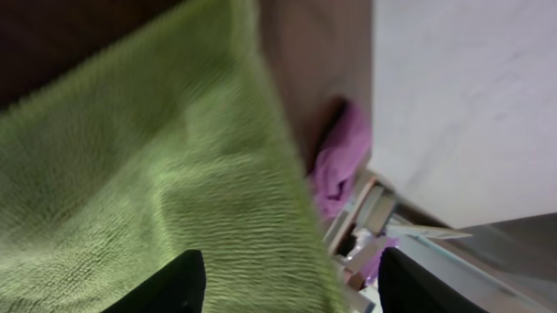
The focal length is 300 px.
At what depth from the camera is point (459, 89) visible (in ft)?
1.222

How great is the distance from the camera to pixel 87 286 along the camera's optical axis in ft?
0.425

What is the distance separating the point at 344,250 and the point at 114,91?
1152mm

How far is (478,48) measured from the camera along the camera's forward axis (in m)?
0.297

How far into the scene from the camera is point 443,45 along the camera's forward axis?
0.319 meters

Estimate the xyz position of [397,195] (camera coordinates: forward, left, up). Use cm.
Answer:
(113.9, -46.0, -15.1)

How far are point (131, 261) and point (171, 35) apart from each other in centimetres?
10.4

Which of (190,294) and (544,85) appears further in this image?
(544,85)

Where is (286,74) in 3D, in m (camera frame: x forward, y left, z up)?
(0.203, -0.005, 0.056)

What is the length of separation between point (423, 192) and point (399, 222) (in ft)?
1.224

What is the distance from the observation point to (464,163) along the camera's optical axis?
55.9 centimetres

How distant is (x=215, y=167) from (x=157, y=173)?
26 millimetres

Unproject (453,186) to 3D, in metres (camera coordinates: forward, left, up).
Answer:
(0.708, -0.427, -0.072)

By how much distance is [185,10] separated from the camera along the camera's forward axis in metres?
0.113

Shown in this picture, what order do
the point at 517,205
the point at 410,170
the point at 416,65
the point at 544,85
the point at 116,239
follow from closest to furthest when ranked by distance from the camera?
the point at 116,239 < the point at 544,85 < the point at 416,65 < the point at 517,205 < the point at 410,170

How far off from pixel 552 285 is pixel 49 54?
5.763 feet

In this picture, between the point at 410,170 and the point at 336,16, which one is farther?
the point at 410,170

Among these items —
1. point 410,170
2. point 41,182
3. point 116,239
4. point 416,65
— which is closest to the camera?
point 41,182

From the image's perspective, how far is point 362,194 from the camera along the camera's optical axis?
107.2 centimetres

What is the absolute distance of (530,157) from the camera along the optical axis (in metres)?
0.420

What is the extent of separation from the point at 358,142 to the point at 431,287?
0.306 meters

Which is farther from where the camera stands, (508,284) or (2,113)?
(508,284)

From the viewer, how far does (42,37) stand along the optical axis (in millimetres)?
82
